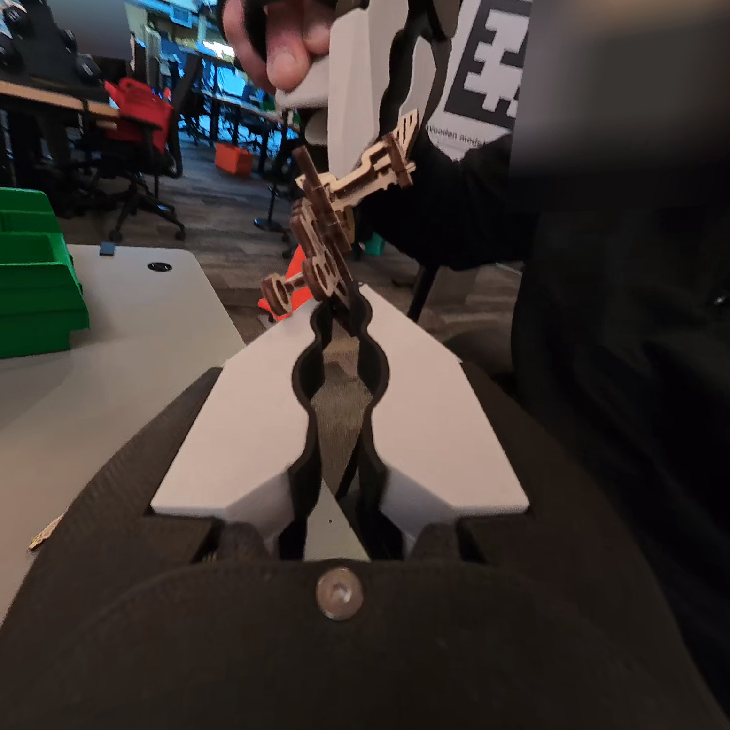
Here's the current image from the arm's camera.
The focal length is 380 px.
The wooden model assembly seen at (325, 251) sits 0.120m from the camera.
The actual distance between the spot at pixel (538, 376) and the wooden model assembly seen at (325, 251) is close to 0.243m.
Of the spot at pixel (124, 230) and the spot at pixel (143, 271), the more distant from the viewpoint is the spot at pixel (124, 230).
